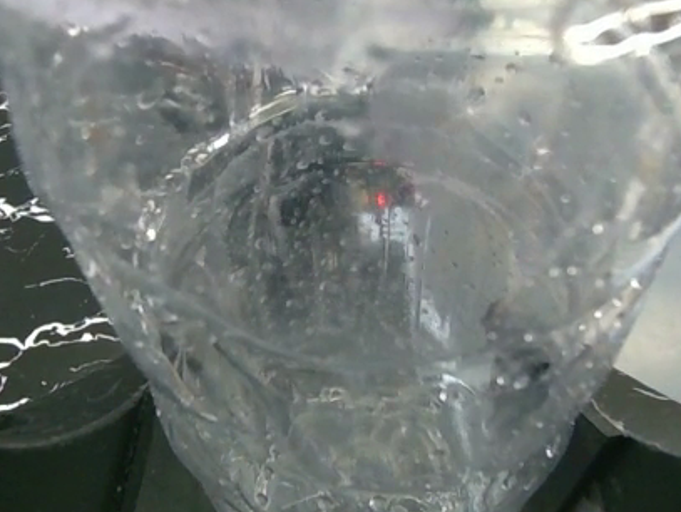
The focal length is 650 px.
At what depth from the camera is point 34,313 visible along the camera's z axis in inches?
19.83

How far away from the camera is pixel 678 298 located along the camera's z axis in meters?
0.61

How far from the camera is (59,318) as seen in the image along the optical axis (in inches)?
19.86

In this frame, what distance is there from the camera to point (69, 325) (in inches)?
19.76

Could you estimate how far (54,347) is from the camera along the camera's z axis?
19.27 inches

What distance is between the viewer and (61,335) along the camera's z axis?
1.627 ft

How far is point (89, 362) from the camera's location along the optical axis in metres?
0.48
